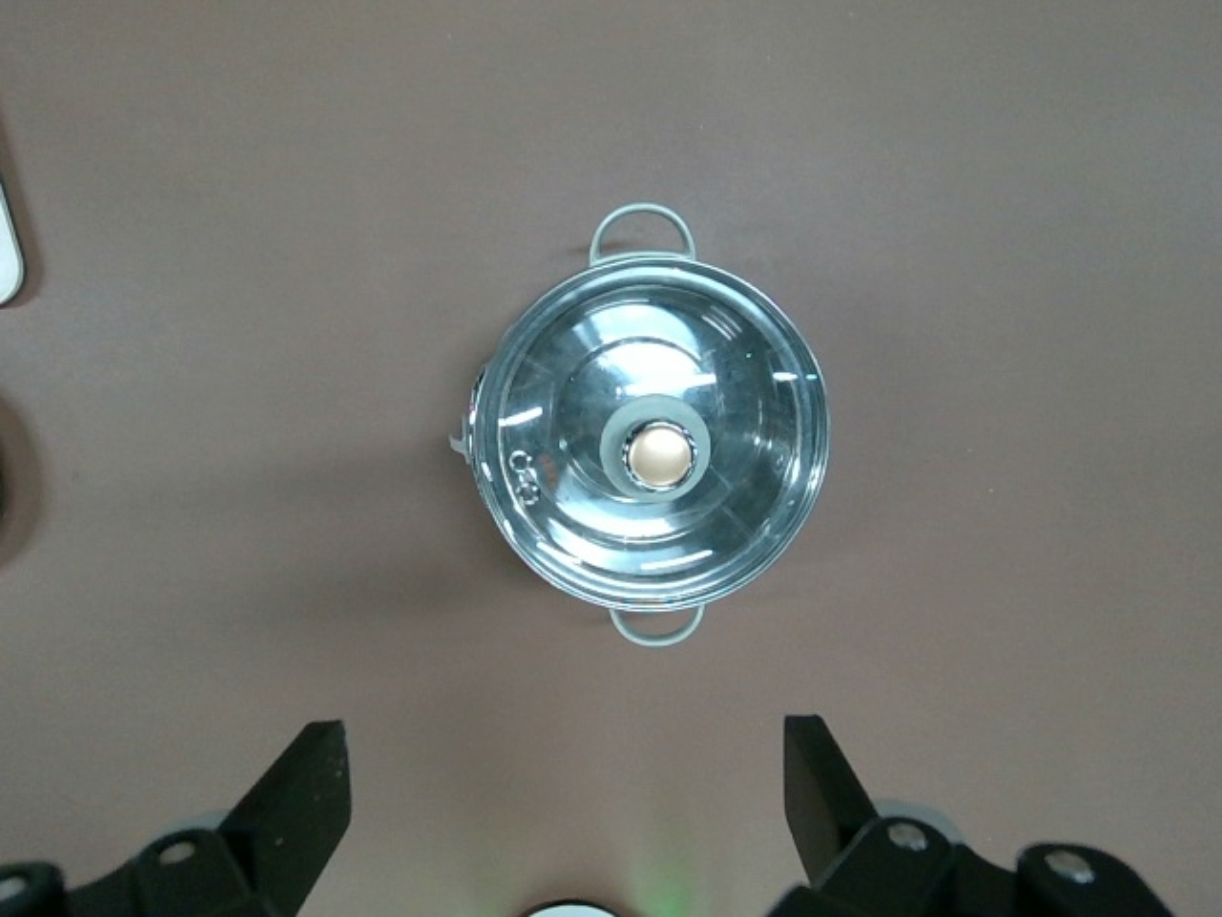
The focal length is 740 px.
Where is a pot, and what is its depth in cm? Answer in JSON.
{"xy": [650, 451], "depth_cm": 44.3}
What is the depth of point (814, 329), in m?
0.619
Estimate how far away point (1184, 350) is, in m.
0.634
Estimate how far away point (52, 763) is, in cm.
65.8
